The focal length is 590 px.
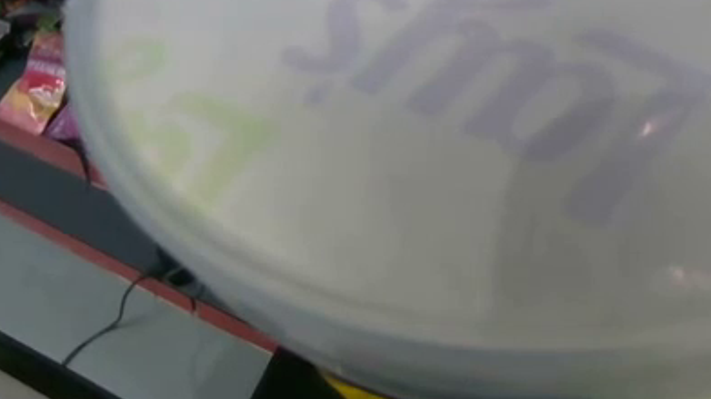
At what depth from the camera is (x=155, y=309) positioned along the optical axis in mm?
1305

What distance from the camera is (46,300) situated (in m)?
1.341

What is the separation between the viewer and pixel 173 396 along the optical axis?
1.208 m

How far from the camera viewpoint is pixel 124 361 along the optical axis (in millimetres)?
1272

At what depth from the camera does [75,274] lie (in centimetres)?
135.4

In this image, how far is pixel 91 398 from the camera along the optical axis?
1.230ft

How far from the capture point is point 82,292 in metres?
1.332

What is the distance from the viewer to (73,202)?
4.512ft
